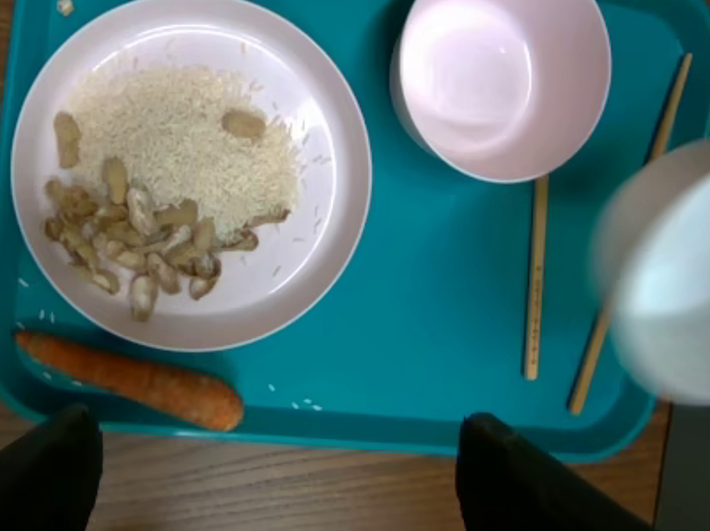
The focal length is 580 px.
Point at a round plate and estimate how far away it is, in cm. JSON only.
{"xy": [186, 29], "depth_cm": 30.1}
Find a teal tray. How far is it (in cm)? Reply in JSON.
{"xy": [399, 354], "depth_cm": 35.0}
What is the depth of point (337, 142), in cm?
32.0
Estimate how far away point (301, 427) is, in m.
0.334
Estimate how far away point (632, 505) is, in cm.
39.8
